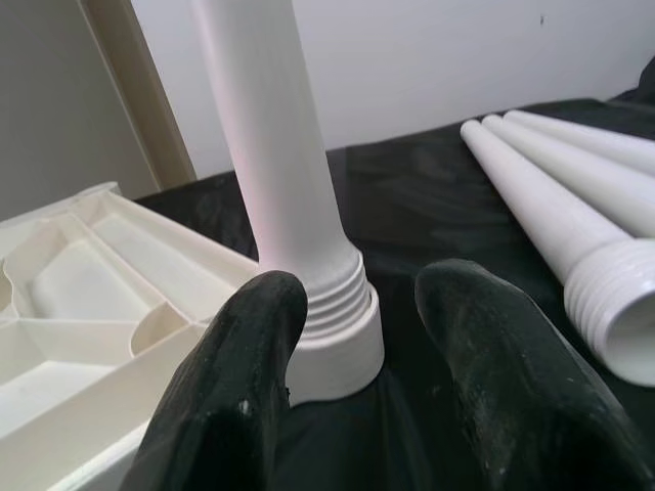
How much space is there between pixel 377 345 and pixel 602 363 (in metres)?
0.082

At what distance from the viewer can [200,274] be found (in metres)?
0.273

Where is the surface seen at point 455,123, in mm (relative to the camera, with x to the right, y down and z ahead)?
(161, -145, 509)

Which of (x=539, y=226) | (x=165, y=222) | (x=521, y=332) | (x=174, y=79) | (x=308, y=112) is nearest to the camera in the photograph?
(x=521, y=332)

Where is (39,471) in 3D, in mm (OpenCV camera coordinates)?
(-96, 78, 136)

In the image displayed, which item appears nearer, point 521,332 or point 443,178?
point 521,332

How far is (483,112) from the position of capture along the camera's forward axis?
1.663ft

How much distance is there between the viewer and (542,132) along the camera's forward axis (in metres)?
0.345

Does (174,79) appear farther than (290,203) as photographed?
Yes

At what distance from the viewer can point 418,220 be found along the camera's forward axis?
0.308 meters

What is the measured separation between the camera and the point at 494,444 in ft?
0.210

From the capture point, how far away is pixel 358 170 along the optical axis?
441 millimetres

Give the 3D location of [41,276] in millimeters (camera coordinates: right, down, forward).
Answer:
(-238, 32, 338)

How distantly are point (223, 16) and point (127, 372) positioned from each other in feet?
0.418

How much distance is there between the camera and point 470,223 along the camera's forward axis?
0.949ft

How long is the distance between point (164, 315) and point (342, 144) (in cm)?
37.7

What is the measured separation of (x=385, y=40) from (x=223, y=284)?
1.244 ft

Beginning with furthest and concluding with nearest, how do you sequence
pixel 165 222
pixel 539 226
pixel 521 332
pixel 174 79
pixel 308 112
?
pixel 174 79, pixel 165 222, pixel 539 226, pixel 308 112, pixel 521 332

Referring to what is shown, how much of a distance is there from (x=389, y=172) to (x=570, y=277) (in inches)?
10.34

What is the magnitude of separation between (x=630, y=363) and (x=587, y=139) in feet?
0.712

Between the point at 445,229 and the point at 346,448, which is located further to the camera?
the point at 445,229

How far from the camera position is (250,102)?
13.0 centimetres

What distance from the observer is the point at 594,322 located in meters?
0.144
